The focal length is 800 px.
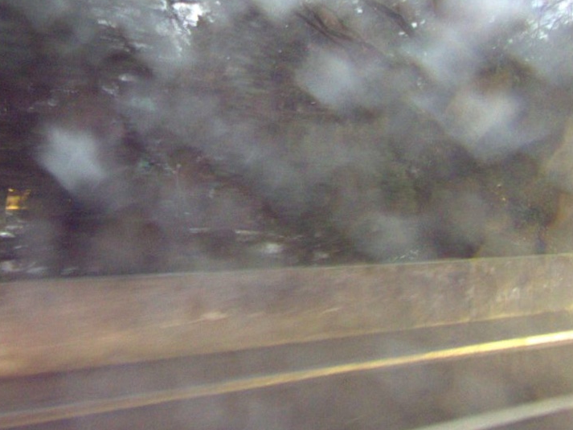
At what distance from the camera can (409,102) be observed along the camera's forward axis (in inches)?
547

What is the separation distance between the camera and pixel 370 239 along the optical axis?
11541mm

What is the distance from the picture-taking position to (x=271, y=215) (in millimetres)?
11443

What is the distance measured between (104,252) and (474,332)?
4.57m

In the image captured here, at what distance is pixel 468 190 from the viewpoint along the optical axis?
1366cm

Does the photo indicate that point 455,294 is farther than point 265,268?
Yes

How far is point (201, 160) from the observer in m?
9.82

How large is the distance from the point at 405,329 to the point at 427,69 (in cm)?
621

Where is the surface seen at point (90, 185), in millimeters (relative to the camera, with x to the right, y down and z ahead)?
(-2190, -322, 8779)

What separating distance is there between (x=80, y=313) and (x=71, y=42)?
256 cm

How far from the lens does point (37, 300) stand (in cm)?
674

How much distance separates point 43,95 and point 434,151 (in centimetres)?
796

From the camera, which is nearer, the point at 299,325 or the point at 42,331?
the point at 42,331

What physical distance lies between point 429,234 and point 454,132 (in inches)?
66.0

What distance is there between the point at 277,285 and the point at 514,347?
3.00m

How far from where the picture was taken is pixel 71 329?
6.99m

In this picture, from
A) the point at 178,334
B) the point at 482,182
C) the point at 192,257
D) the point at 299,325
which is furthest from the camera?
the point at 482,182

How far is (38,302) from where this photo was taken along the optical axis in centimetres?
673

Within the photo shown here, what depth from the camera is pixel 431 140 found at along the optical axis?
13.3 metres

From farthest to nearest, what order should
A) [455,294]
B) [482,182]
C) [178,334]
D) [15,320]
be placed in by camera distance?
[482,182]
[455,294]
[178,334]
[15,320]

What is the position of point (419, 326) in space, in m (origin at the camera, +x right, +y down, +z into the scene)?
(1.59, 1.33, 10.54)

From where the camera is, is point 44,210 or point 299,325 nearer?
point 44,210

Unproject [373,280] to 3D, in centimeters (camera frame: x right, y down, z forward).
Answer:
(98, 74, 993)
